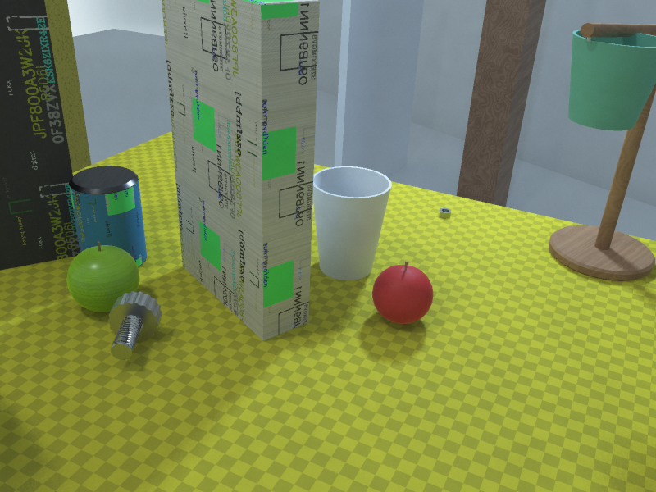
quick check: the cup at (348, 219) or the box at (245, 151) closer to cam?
the box

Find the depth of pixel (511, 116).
about 245.7 cm

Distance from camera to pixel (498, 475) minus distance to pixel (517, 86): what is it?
about -190.7 cm

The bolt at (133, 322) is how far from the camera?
about 59.9 cm

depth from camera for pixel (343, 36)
about 241.0 cm

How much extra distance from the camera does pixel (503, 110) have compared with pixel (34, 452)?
about 192.0 cm

